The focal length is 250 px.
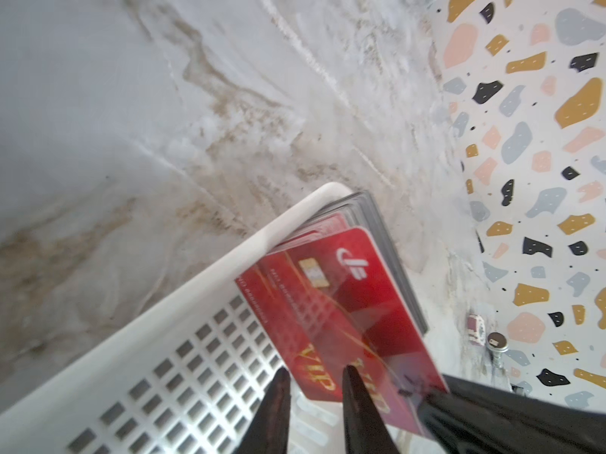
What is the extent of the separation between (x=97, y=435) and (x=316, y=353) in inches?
3.21

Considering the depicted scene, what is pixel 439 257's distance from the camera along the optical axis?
11.78 inches

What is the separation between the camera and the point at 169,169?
0.120 m

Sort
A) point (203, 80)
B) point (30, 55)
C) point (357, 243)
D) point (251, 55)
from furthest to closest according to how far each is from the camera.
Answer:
1. point (251, 55)
2. point (203, 80)
3. point (30, 55)
4. point (357, 243)

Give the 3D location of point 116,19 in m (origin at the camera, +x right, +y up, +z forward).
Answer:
(-0.080, 0.084, 0.118)

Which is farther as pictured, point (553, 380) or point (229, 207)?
point (553, 380)

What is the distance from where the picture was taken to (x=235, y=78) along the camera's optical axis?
0.498 ft

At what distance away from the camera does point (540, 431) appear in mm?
62

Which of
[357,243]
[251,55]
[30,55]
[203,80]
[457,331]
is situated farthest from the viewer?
[457,331]

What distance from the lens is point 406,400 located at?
0.291 ft

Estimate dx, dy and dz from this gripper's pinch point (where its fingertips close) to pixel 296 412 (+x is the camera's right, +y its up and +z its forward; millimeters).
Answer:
(-9, -44, 48)

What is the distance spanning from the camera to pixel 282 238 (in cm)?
10.5

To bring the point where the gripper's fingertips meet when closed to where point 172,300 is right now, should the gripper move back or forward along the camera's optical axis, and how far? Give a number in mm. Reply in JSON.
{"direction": "back", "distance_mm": 17}

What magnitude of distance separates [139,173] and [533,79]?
1.791 ft

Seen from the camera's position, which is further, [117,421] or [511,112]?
[511,112]

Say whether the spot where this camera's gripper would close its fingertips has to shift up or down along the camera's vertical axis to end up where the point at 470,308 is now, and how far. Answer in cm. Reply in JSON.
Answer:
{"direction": "down", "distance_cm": 5.4}

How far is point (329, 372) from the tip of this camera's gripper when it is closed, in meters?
0.024

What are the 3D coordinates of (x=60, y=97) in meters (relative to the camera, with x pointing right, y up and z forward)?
(-0.089, 0.045, 0.101)

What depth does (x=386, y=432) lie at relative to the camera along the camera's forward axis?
0.201ft

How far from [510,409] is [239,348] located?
0.349ft

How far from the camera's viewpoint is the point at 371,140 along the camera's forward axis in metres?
0.239

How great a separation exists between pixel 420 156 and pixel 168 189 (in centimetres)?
28.5

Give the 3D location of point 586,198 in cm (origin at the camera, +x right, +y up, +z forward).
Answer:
(43.3, 4.0, 36.7)

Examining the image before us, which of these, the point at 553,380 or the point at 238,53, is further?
the point at 553,380

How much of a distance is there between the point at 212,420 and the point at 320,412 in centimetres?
6.9

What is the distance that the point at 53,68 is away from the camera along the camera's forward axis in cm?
10.1
